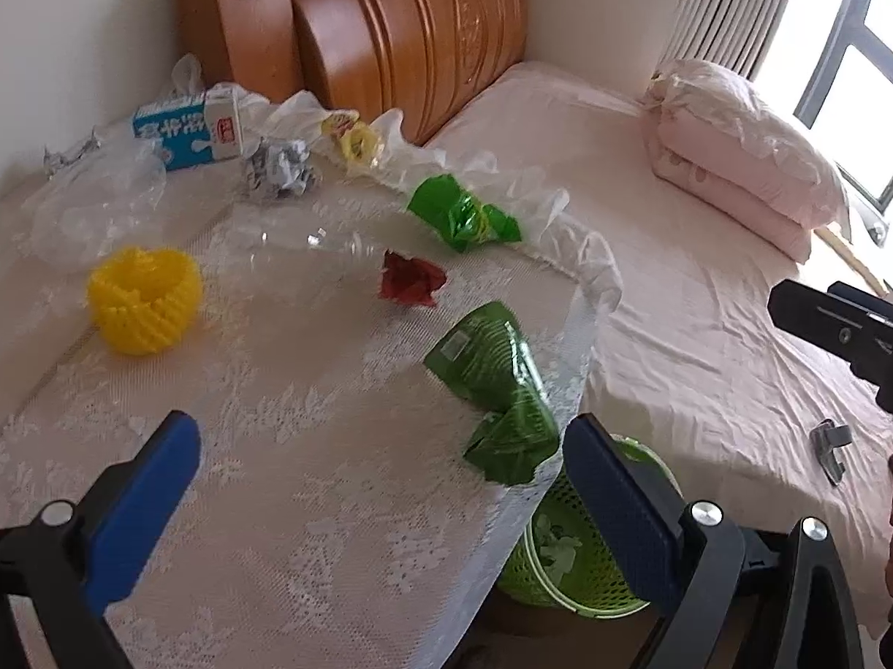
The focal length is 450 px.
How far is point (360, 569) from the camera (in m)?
0.208
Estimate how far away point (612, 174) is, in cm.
106.2
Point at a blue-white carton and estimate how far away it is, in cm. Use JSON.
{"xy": [185, 131], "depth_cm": 38.5}
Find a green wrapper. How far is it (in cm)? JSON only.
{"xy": [495, 386], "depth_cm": 25.6}
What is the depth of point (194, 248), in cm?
34.4
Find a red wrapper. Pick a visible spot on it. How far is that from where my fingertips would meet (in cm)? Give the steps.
Where the fingertips would meet: at (380, 416), depth ≈ 13.1 cm
Red wrapper: at (411, 278), depth ≈ 31.1 cm
Ahead = object depth - fingertip depth = 31.1 - 13.1 = 18.0 cm
Right of the fingertips ≈ 2.2 cm
Down from the fingertips ≈ -4.9 cm
Total distance = √(ahead² + right² + down²) = √(18.0² + 2.2² + (-4.9)²) = 18.8 cm
